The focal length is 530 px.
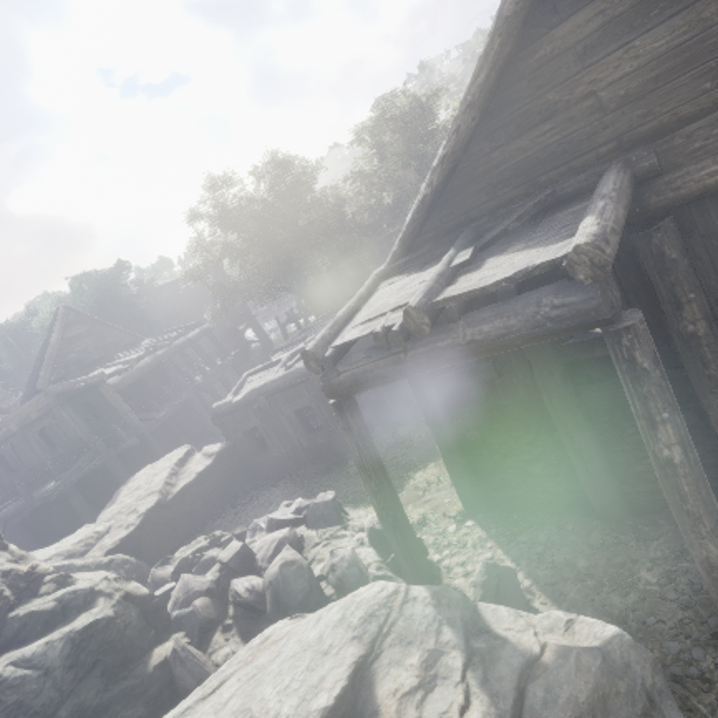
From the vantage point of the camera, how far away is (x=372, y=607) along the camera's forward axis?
20.7ft

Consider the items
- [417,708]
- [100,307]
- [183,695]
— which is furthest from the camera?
[100,307]

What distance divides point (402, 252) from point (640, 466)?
16.6ft

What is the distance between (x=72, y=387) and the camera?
21439mm

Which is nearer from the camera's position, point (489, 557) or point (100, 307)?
point (489, 557)

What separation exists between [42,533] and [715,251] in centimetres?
2595

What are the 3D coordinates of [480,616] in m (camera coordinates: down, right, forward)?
(2.91, 1.39, 6.15)

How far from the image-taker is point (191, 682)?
27.6 feet

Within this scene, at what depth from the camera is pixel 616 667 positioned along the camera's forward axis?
5.28m

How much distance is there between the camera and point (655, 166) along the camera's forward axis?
616 cm

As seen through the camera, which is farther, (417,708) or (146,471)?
(146,471)

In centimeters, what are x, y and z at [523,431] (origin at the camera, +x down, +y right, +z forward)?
(123, 282, 907)

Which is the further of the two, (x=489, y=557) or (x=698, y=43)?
(x=489, y=557)

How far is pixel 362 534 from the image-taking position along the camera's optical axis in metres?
10.6

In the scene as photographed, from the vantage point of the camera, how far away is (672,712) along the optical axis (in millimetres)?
5113

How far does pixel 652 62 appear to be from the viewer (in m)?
5.75

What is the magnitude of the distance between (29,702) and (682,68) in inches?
439

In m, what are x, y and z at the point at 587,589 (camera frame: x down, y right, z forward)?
(3.19, 3.19, 7.46)

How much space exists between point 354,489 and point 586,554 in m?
6.85

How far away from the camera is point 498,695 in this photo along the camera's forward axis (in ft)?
17.1

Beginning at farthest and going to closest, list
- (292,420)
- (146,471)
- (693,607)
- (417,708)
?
(146,471) → (292,420) → (693,607) → (417,708)

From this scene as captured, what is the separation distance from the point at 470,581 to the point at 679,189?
6.44 metres

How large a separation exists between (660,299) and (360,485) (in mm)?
8693
